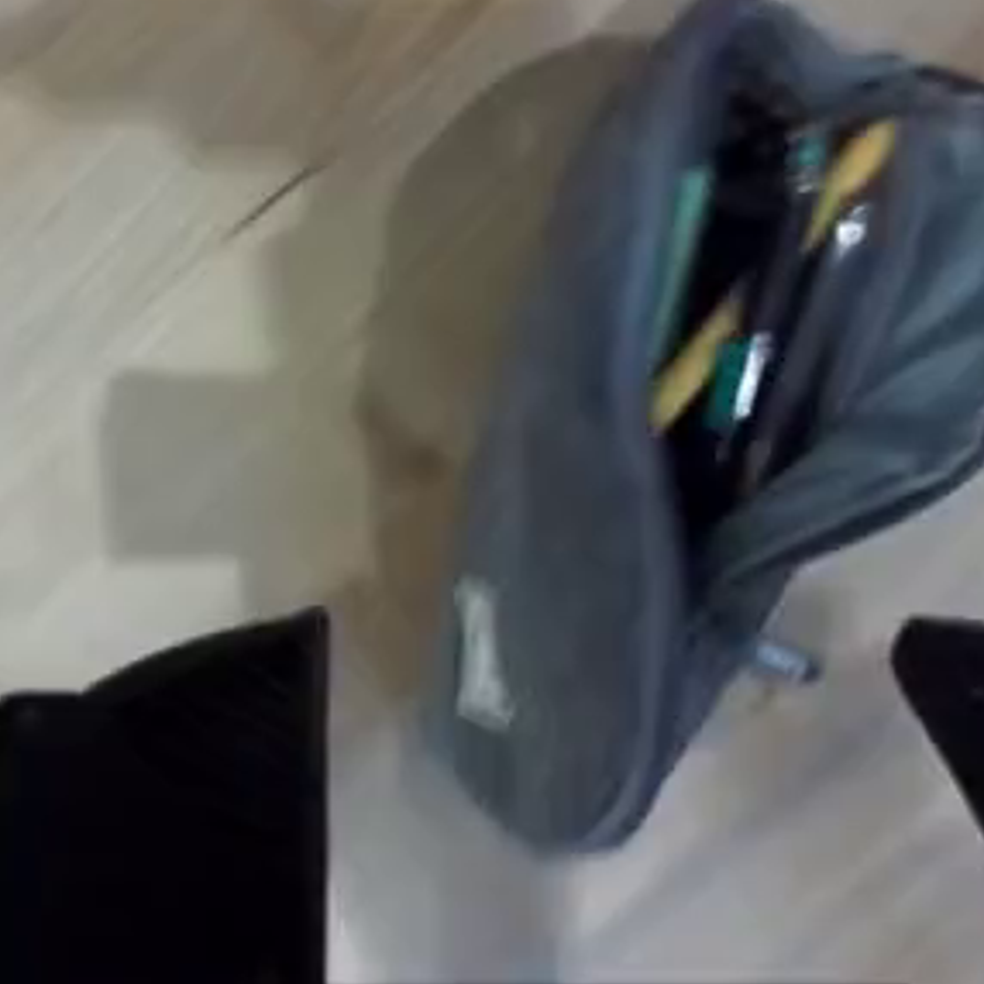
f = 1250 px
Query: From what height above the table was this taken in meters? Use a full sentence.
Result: The camera is 0.354m above the table.
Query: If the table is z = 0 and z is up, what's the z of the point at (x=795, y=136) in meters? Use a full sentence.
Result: Relative to the table, the height of the point at (x=795, y=136) is 0.045m.
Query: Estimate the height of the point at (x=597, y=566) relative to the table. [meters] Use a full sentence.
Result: Relative to the table, the height of the point at (x=597, y=566) is 0.077m.
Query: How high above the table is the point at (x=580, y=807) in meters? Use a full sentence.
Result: The point at (x=580, y=807) is 0.070m above the table.
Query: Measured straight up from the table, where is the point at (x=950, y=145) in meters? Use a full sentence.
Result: Relative to the table, the height of the point at (x=950, y=145) is 0.048m.
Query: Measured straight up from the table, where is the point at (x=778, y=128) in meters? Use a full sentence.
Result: Relative to the table, the height of the point at (x=778, y=128) is 0.043m.
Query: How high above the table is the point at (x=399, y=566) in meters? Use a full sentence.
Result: Relative to the table, the height of the point at (x=399, y=566) is 0.000m.
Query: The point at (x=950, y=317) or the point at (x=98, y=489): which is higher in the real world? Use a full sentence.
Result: The one that's higher is the point at (x=950, y=317).
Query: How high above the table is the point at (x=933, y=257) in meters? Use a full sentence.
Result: Measured up from the table, the point at (x=933, y=257) is at 0.052m.
